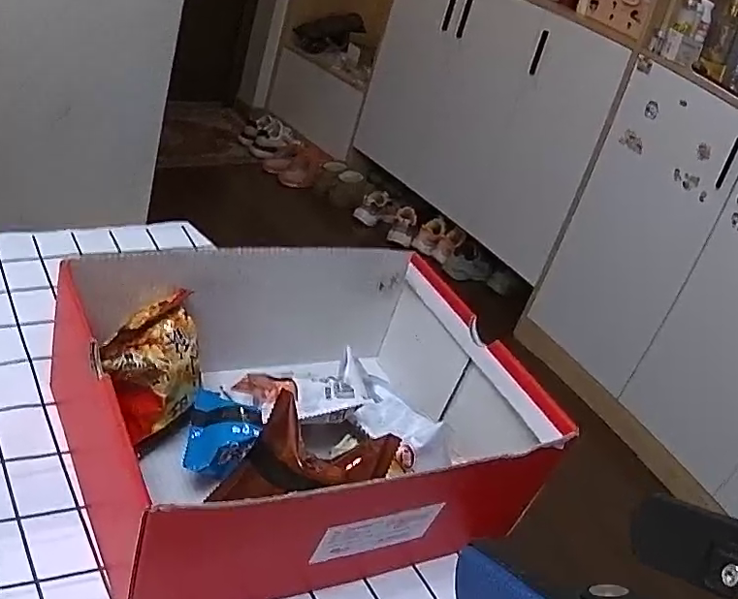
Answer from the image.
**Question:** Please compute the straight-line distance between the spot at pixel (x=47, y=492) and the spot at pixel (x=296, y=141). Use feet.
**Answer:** 8 feet.

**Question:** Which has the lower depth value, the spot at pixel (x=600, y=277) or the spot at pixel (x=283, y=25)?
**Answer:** The spot at pixel (x=600, y=277).

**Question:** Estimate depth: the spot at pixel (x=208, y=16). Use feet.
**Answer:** 9 feet.

